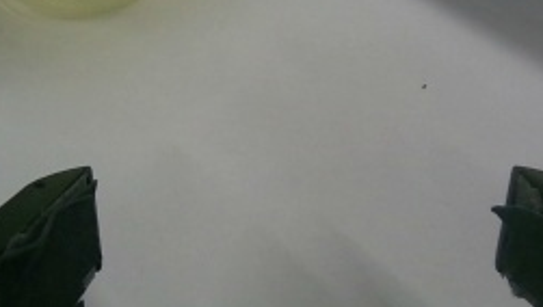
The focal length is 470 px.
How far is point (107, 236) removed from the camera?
144mm

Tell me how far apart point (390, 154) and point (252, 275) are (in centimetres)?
6.1

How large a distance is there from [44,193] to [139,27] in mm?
124

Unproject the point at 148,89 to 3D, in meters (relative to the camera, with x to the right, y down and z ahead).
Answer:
(-0.045, -0.023, 0.172)

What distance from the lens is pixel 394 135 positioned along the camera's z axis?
0.16 meters

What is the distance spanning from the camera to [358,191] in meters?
0.15

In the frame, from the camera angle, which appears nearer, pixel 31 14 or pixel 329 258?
pixel 329 258

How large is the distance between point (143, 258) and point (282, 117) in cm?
6.6

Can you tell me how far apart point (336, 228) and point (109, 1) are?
0.437 feet

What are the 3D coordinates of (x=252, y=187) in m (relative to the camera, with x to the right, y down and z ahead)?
(-0.006, 0.011, 0.153)

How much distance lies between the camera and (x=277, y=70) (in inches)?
6.97

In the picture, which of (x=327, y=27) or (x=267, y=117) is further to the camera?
(x=327, y=27)

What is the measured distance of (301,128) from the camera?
0.16m

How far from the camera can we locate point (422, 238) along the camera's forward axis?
0.14 m

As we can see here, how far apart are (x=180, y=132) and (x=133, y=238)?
40 mm

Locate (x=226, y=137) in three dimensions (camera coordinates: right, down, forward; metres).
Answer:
(-0.016, -0.006, 0.162)

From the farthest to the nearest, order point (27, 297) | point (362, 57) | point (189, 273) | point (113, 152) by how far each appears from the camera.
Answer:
point (362, 57) → point (113, 152) → point (189, 273) → point (27, 297)

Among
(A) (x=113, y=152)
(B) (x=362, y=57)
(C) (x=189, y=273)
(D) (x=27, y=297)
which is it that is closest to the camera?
(D) (x=27, y=297)

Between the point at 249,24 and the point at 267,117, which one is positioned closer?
the point at 267,117

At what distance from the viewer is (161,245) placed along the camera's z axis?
0.14 m

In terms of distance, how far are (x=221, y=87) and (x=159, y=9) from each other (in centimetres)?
4.9

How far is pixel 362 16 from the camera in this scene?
191 millimetres

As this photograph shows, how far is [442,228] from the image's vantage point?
145mm
